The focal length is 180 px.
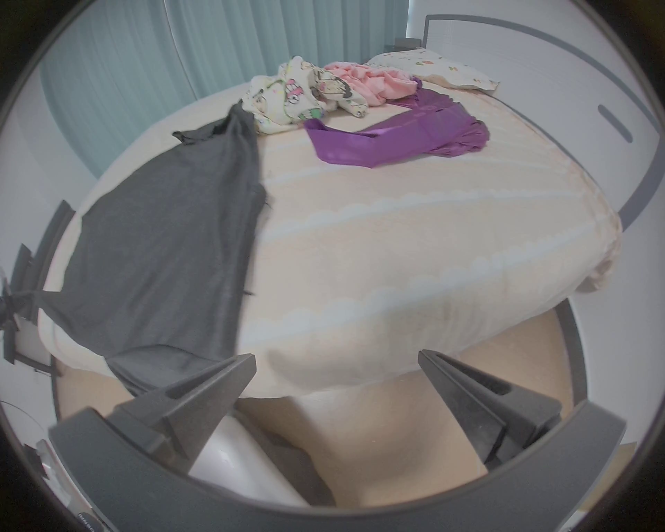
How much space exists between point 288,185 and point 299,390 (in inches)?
7.28

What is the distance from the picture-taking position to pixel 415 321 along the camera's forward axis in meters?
0.112

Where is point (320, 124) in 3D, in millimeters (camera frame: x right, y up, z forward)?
(-12, 152, 161)

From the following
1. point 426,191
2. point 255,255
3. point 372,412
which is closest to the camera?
point 255,255

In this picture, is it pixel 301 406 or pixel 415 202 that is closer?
pixel 415 202

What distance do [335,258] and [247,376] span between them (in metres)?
0.092

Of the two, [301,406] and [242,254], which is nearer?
[242,254]

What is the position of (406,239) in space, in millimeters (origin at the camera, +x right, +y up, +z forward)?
(57, 21, 132)

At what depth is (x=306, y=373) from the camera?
11.1 centimetres

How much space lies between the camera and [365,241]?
0.436ft

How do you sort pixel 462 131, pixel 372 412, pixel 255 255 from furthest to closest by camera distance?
pixel 372 412 > pixel 462 131 > pixel 255 255

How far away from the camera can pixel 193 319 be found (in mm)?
108

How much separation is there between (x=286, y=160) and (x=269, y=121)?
10.1cm

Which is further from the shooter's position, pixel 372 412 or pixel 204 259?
pixel 372 412

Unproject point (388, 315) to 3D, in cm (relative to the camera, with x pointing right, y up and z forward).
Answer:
(3.6, -3.1, 11.2)

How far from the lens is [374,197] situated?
15.4 centimetres

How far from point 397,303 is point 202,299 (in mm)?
140

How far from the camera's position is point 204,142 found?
253 millimetres

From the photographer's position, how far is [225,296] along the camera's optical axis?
4.57 inches

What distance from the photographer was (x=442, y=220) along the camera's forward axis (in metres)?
0.138

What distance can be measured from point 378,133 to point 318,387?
0.764ft

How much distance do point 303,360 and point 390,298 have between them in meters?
0.070

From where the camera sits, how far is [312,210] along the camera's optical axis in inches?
5.94
